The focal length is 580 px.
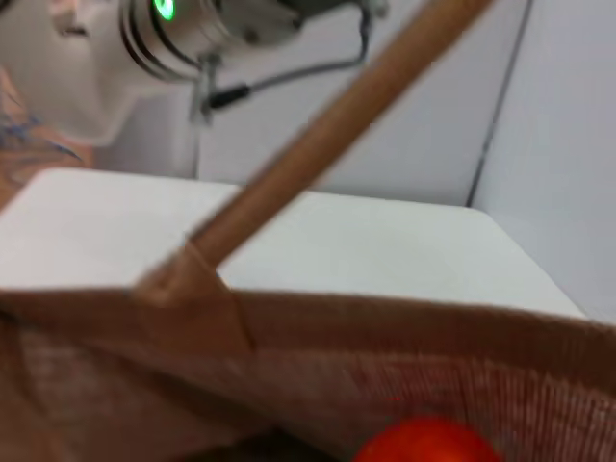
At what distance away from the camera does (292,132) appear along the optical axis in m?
0.759

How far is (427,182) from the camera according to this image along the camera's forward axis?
806mm

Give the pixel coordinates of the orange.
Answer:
(429, 444)

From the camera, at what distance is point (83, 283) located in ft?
1.618

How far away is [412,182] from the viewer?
80.6cm
